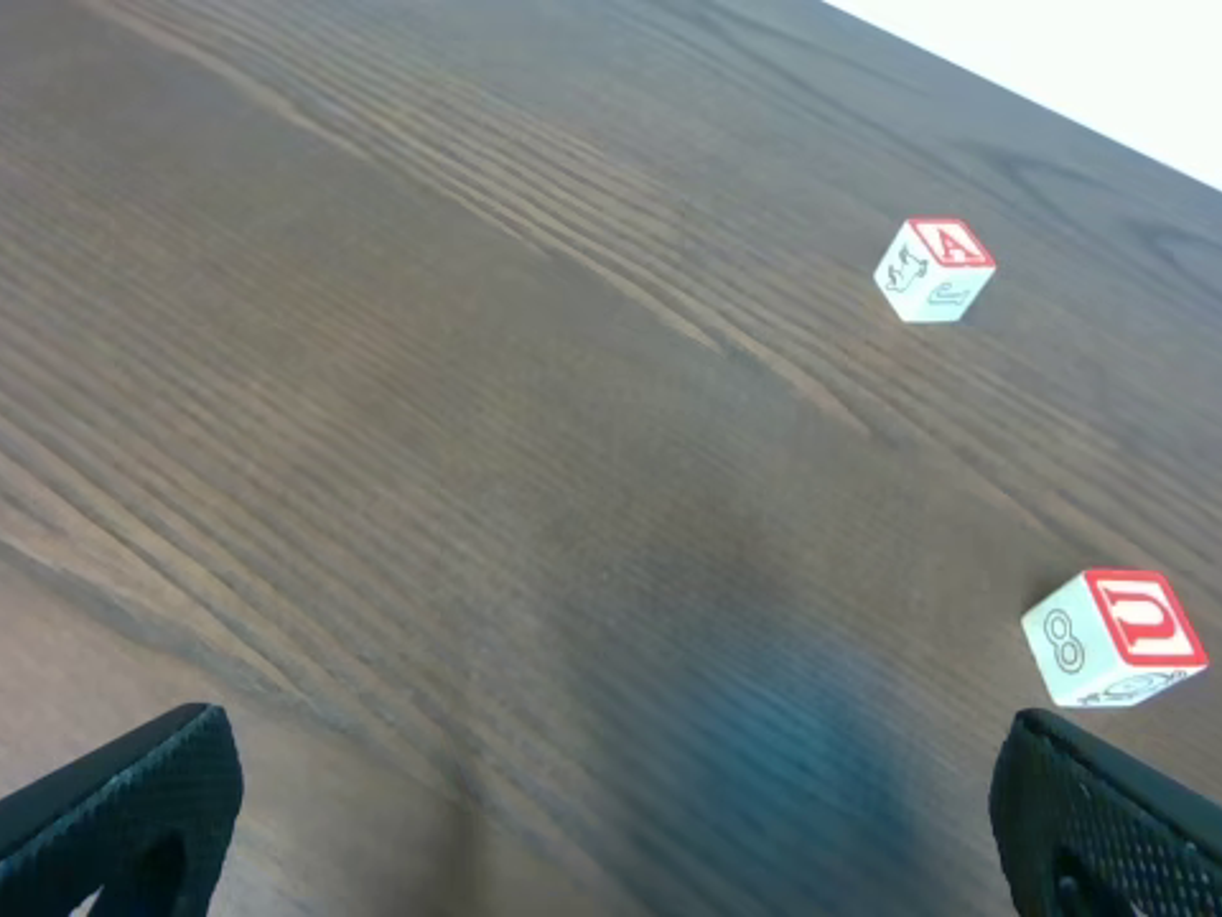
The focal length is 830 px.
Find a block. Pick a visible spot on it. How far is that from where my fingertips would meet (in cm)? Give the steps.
Where the fingertips would meet: pixel (601, 753), depth ≈ 9.5 cm
Block: pixel (1108, 632), depth ≈ 23.1 cm
Ahead = object depth − fingertip depth = 23.1 − 9.5 = 13.6 cm
Right of the fingertips ≈ 14.1 cm
Down from the fingertips ≈ 1.5 cm
Straight-line distance = √(ahead² + right² + down²) = √(13.6² + 14.1² + 1.5²) = 19.6 cm
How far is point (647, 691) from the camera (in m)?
0.218
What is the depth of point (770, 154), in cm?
39.8
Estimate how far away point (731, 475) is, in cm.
27.0
